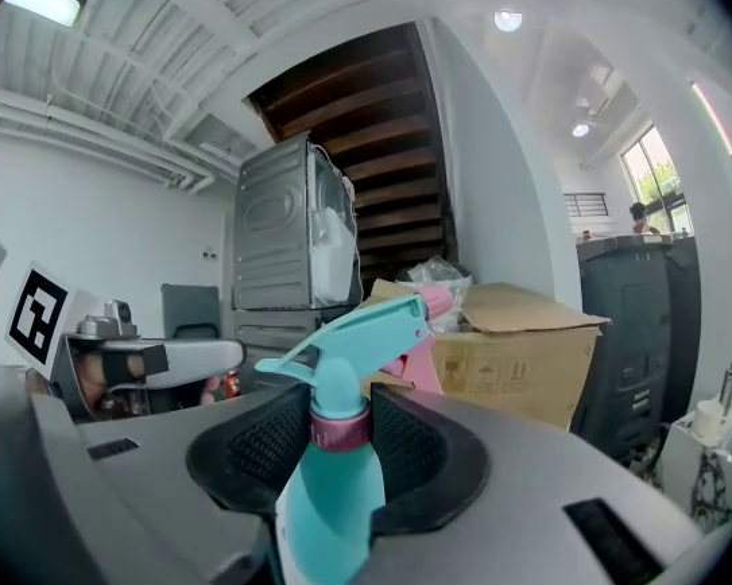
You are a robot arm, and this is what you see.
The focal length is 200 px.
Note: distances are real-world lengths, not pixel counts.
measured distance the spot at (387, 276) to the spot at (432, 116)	172 cm.
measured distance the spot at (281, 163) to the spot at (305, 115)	93 cm.
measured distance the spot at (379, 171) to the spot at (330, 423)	185 cm.
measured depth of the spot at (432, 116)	117 cm.
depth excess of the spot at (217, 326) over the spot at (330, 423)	177 cm.
